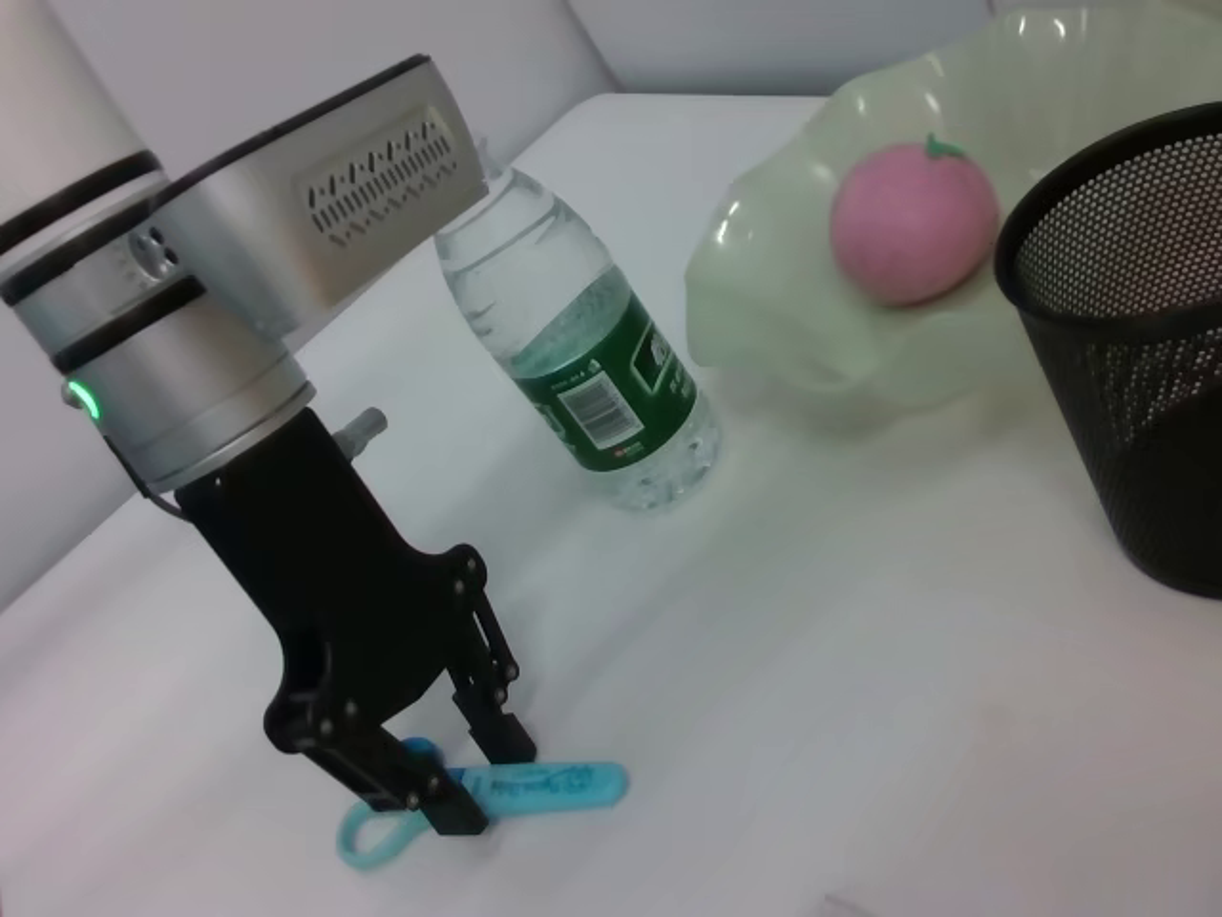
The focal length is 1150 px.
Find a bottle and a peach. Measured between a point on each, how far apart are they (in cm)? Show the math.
Bottle: at (581, 365), depth ≈ 43.0 cm
Peach: at (913, 222), depth ≈ 44.3 cm
Gap in the image plane ≈ 13.8 cm
Depth gap = 44.3 − 43.0 = 1.3 cm
Total distance = √(gap in the image plane² + depth gap²) = √(13.8² + 1.3²) = 13.9 cm
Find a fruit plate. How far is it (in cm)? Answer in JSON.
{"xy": [783, 327], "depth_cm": 48.4}
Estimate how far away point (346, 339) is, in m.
0.806
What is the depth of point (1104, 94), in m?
0.458
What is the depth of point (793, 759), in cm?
35.3
